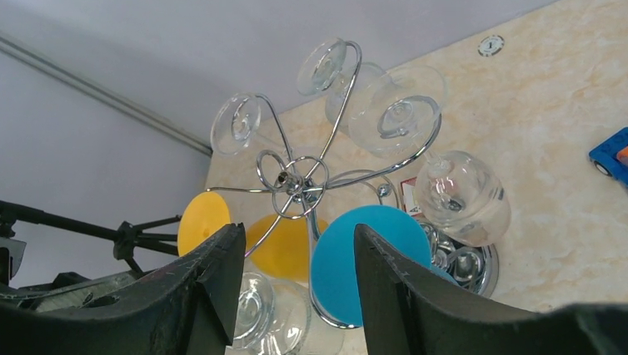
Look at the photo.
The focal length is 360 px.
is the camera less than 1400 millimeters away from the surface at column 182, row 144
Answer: Yes
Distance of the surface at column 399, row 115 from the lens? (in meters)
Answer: 0.239
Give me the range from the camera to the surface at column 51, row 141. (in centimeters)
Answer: 78.1
